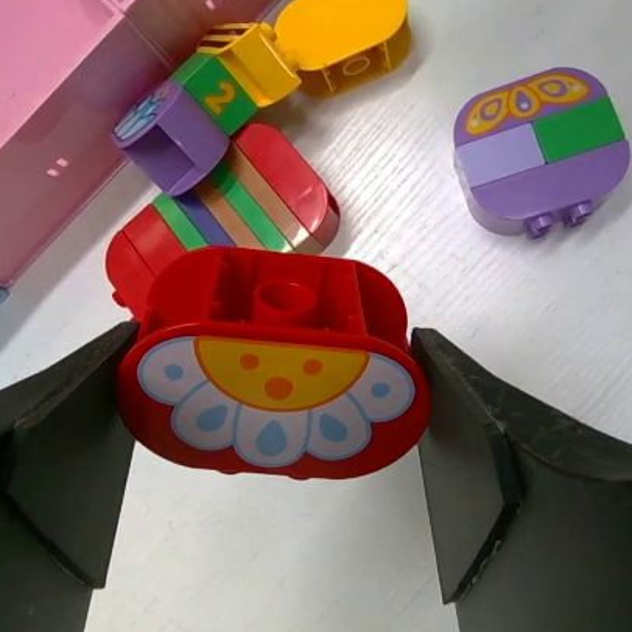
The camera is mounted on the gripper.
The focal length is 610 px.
**Question:** Which half of the frame is the better place to drop a tool that must not touch the green brick at (586,126), left or right?
**Answer:** left

**Question:** Viewed in portrait after a clockwise quarter-turn, does the green brick at (586,126) lie toward the bottom or top?
**Answer:** bottom

